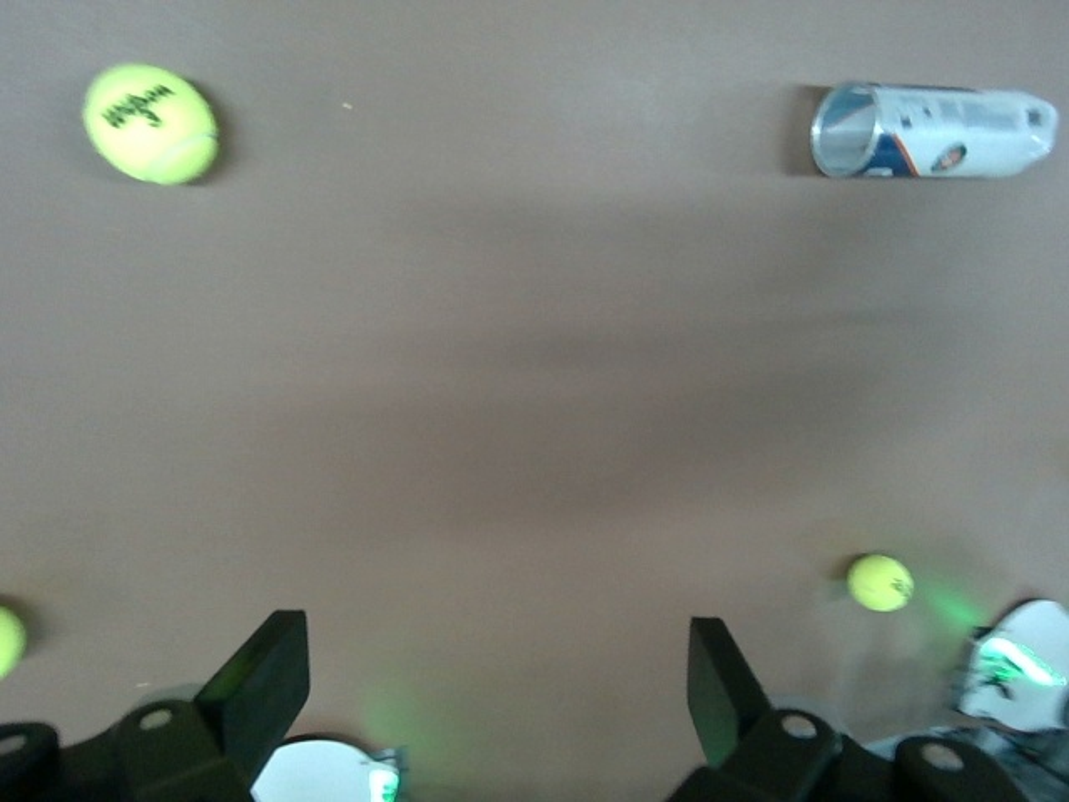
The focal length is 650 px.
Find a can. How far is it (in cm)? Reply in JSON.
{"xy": [874, 129], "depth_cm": 51.7}
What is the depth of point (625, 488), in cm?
66.5
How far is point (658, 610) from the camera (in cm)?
74.5
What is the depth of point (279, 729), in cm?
13.7
